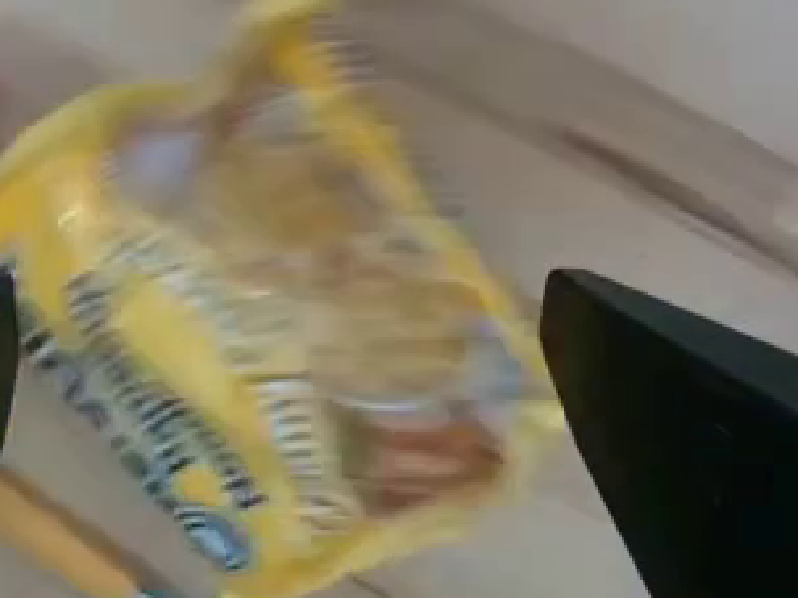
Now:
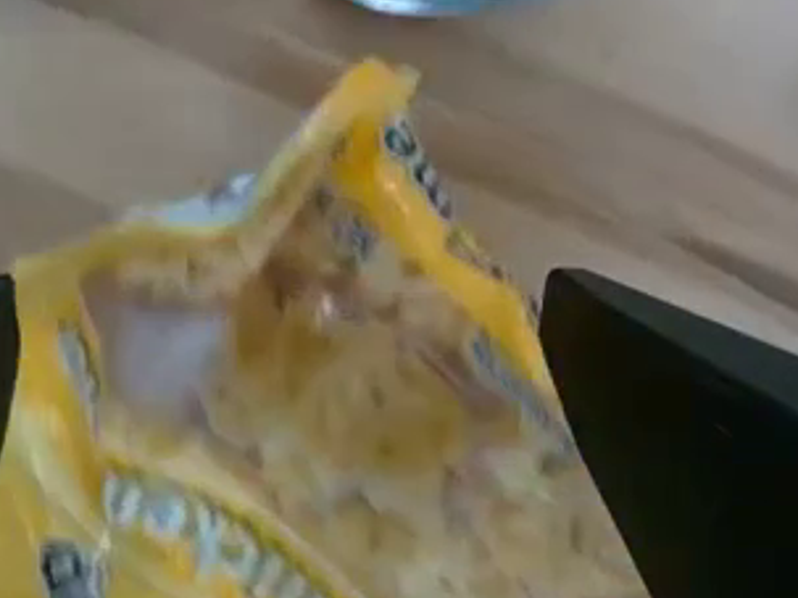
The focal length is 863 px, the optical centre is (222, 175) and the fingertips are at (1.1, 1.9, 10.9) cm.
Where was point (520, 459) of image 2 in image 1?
[375, 242]
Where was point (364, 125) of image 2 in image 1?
[287, 19]
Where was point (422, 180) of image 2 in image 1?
[328, 57]
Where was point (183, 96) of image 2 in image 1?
[198, 7]
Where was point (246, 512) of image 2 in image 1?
[200, 264]
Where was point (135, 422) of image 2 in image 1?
[134, 206]
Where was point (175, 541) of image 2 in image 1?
[151, 280]
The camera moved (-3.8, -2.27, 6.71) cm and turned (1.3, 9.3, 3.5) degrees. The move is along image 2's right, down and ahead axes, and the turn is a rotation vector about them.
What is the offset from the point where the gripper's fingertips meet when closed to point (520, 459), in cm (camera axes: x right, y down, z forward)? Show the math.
In image 1: (375, 242)
Lens distortion: small
Corrected for the turn = (375, 242) rotated by (-1.3, -9.3, -3.5) degrees = (238, 255)
Shift in x = 238 − 520 = -282 px
Pixels from centre = 238 − 222 = 16 px
Depth = (focal length × move right − pixels from centre × move ahead) ÷ shift = (863 × (-3.8) − 16 × 6.71) ÷ (-282) = (-3279.4 − 107.36) ÷ (-282) = -3386.76 ÷ (-282) = 12.0 cm
Right of the camera = (x − centre x) × depth ÷ focal length = (520 − 222) × 12.0 ÷ 863 = 4.1 cm
Down from the camera = (y − centre y) × depth ÷ focal length = (459 − 175) × 12.0 ÷ 863 = 3.9 cm
Offset = (right, down, depth) − fingertips = (4.1, 3.9, 12.0) − (1.1, 1.9, 10.9) = (3.0, 2.0, 1.1) cm
Would closing now pinch that exact spot? no
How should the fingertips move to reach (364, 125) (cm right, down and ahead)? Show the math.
In image 1: (287, 19)
Lens distortion: small
Corrected for the turn = (287, 19) rotated by (-1.3, -9.3, -3.5) degrees = (138, 40)
Shift in x = 138 − 364 = -226 px
Pixels from centre = 138 − 222 = -84 px
Depth = (focal length × move right − pixels from centre × move ahead) ÷ shift = (863 × (-3.8) − (-84) × 6.71) ÷ (-226) = (-3279.4 − (-563.64)) ÷ (-226) = -2715.76 ÷ (-226) = 12.0 cm
Right of the camera = (x − centre x) × depth ÷ focal length = (364 − 222) × 12.0 ÷ 863 = 2.0 cm
Down from the camera = (y − centre y) × depth ÷ focal length = (125 − 175) × 12.0 ÷ 863 = -0.7 cm
Offset = (right, down, depth) − fingertips = (2.0, -0.7, 12.0) − (1.1, 1.9, 10.9) = (0.9, -2.6, 1.1) cm
Would closing now pinch that exact spot? no
